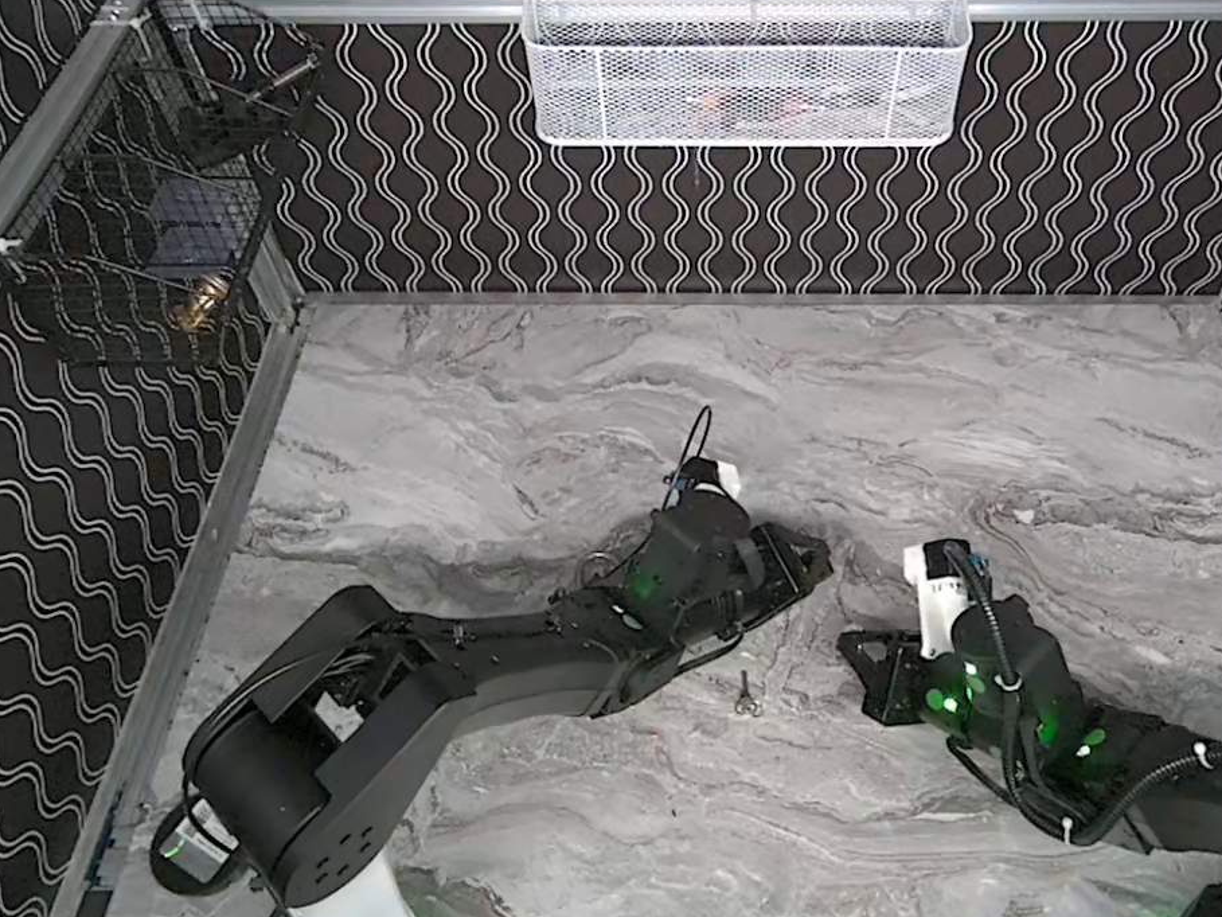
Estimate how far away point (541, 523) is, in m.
1.033
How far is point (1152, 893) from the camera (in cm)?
81.3
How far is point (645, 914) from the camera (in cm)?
80.3
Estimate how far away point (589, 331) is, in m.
1.205
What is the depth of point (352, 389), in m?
1.151
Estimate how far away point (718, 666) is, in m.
0.932
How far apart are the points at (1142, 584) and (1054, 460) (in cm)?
16.0
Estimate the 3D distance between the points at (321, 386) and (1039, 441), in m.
0.812
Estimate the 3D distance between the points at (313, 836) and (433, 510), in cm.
60.1
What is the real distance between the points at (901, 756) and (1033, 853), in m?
0.128
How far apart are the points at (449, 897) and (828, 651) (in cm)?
38.6
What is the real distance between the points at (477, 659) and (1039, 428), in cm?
77.0
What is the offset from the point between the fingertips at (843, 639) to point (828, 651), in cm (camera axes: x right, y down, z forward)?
-0.4, 3.0, 7.8
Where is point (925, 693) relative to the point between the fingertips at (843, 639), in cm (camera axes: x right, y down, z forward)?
4.8, 1.6, -10.7
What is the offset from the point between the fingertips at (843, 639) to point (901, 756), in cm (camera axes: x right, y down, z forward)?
5.4, 10.8, 2.0
